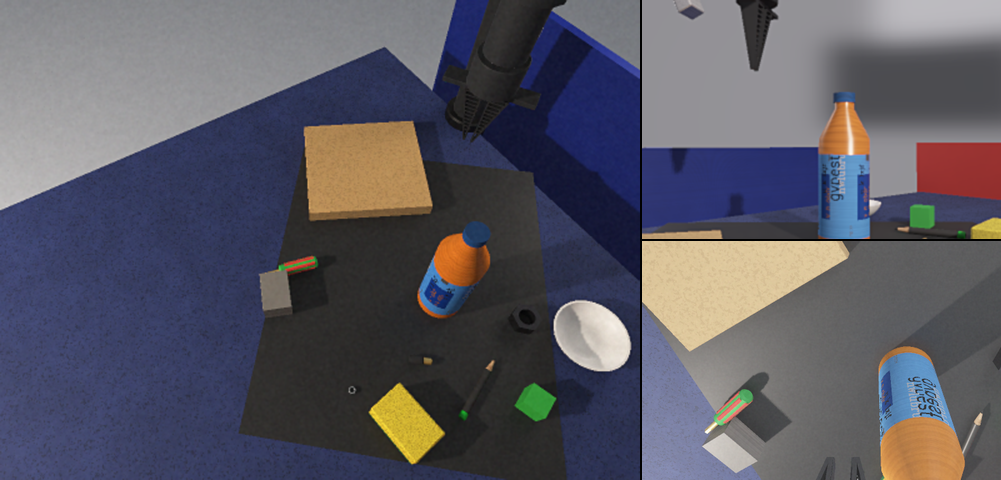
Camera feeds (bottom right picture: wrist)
<question>Along the gripper's pointing direction, would the block at (x=734, y=444) lie beyond a 0.4 m advance?</question>
<answer>no</answer>
<question>How much further along its pointing direction must the tool tip go to reach the level of the bottle at (x=917, y=432)? [m]</question>
<answer>0.091 m</answer>
<question>What lateral correction lines the TCP up with the block at (x=734, y=444)? [m]</question>
<answer>left by 0.166 m</answer>
<question>Tell me how far into the scene the pen at (x=972, y=434) sits, measured from the camera. [m]</question>
<answer>0.406 m</answer>
<question>how much distance between gripper fingers and the screwdriver at (x=731, y=409)
[m]</question>
<answer>0.314 m</answer>
<question>left or right of the jaws: the pen at (x=972, y=434)</question>
<answer>right</answer>
